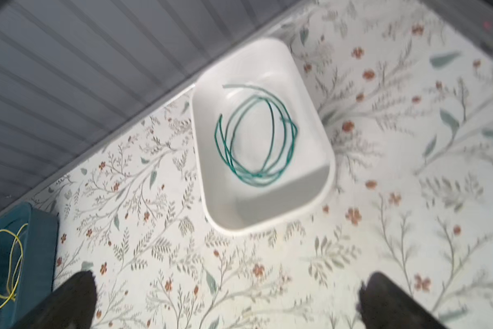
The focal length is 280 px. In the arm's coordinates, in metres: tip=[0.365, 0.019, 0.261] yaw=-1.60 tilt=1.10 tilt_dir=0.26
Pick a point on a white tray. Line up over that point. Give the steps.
White tray: pixel (245, 209)
Where the gripper would land: (345, 304)
Offset right in the picture ≈ -0.105 m
Offset up in the picture ≈ 0.106 m
Picture right, in the arm's axes = (cos(yaw), sin(yaw)) = (cos(-1.60), sin(-1.60)) = (-0.029, -1.000)
Picture up, in the arm's axes = (-sin(yaw), cos(yaw)) = (1.000, -0.029)
Move = offset right × picture right + offset up × picture up = -0.105 × (-0.029, -1.000) + 0.106 × (1.000, -0.029) = (0.109, 0.102) m
New position = tip + move = (0.365, 0.019) + (0.109, 0.102) = (0.474, 0.121) m
Distance to move = √(0.109² + 0.102²) = 0.149 m
Lined up before moving (within 0.02 m)? 0.149 ≥ 0.02, so no
